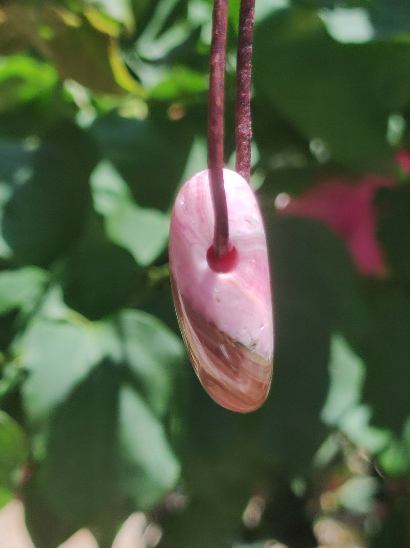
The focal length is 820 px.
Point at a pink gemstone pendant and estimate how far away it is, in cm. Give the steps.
Position in the image: (223, 292)
Opposite edges: (207, 171), (240, 411)
Size in pixels = √((240 − 207)² + (411 − 171)²) = 242 px
Actual size ≈ 3.4 cm
Depth = focal length × actual size ÷ size in pixels = 820 × 3.4 ÷ 242 = 11.5 cm
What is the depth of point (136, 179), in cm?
16.8
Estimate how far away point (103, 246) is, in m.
0.17
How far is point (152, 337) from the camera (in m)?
0.16
